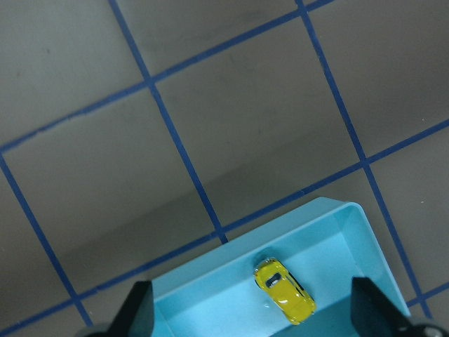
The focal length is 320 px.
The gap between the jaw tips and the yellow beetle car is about 316 mm.
